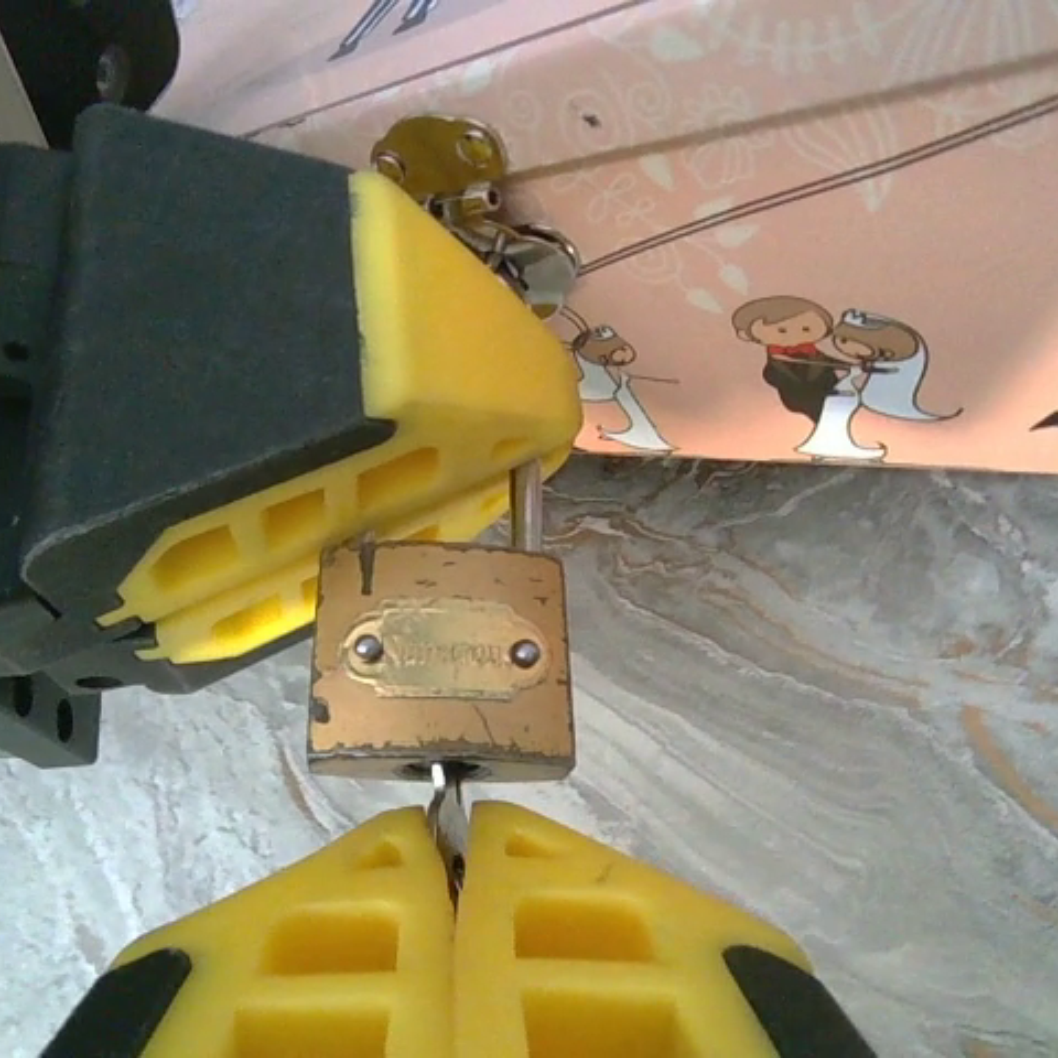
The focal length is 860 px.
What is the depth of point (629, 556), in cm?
18.3
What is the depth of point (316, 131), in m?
0.119
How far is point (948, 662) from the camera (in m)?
0.147
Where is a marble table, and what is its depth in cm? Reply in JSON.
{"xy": [799, 728], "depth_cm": 15.2}
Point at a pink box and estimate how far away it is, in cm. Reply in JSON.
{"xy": [843, 199], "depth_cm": 9.8}
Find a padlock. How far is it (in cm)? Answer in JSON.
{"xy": [441, 662], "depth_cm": 8.9}
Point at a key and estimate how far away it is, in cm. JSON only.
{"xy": [441, 801], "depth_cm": 8.9}
